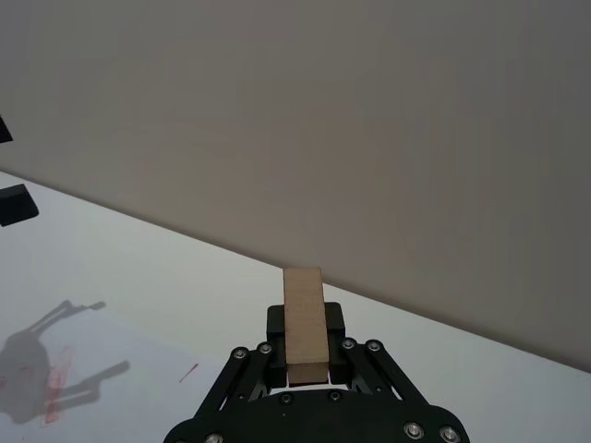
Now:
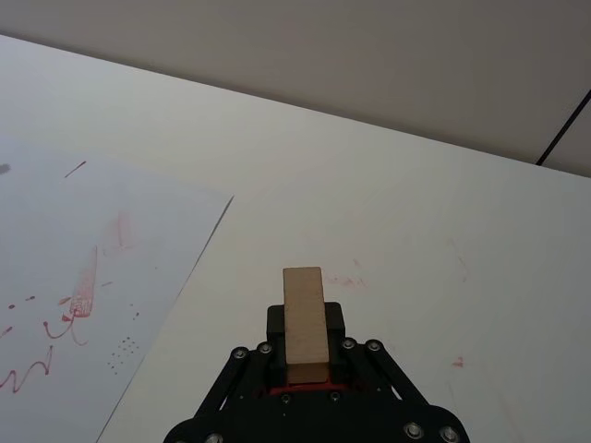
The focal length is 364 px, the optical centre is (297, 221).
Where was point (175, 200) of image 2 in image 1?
hidden
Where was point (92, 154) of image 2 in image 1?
[197, 355]
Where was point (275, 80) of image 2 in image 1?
[361, 281]
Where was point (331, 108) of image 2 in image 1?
[412, 310]
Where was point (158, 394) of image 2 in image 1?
out of view
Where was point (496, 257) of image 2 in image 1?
out of view
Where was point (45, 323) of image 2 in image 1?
out of view
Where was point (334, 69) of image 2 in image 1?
[420, 281]
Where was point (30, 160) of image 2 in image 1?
[143, 358]
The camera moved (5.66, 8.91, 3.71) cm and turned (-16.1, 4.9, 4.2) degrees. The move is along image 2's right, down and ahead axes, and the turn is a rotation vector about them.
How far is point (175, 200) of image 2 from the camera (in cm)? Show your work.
Match in image 1: hidden, so can't triangulate
Estimated depth ≈ 27.5 cm
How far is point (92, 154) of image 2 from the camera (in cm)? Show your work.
Match in image 1: (197, 355)
Lens distortion: small
With the camera's turn undone = (197, 355) rotated by (16.1, -4.9, -4.2) degrees = (176, 257)
Disparity in y = 257 - 154 = 103 px
Pixels from centre = 257 - 221 = 36 px
Depth = (focal length × move down - pixels from centre × move ahead) / disparity = (364 × 8.91 - 36 × 3.71) / 103 = (3243.24 - 133.56) / 103 = 3109.68 / 103 = 30.2 cm
